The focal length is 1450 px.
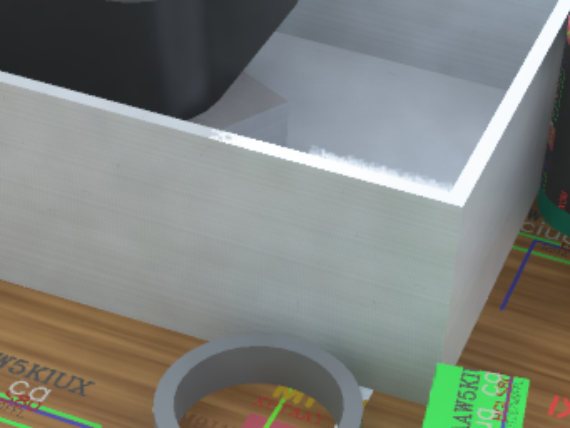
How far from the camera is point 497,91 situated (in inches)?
36.18

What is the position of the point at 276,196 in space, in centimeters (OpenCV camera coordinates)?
(-0.4, -0.8, 65.5)

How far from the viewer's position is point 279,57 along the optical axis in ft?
3.082

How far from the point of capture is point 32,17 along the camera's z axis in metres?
0.746

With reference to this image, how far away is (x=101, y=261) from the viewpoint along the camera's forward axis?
2.368ft

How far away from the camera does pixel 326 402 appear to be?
0.684 metres

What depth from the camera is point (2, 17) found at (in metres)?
0.754

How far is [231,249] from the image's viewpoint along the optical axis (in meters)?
0.684

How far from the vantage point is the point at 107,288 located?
28.75 inches

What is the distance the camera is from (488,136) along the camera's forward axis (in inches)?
26.10
